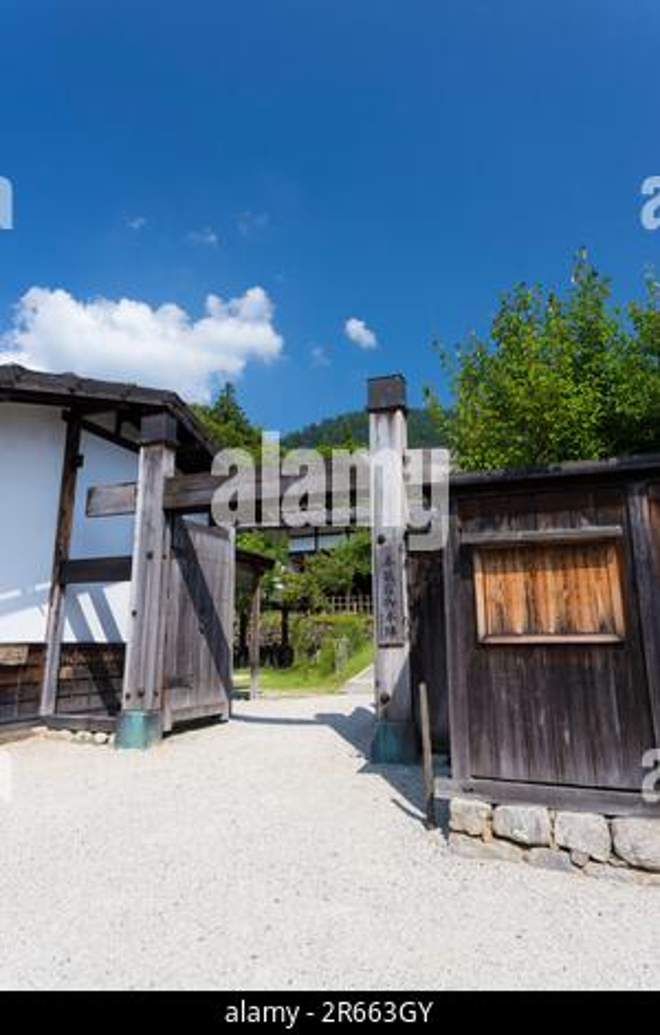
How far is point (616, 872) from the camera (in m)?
4.012
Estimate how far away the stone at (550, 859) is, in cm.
419.1
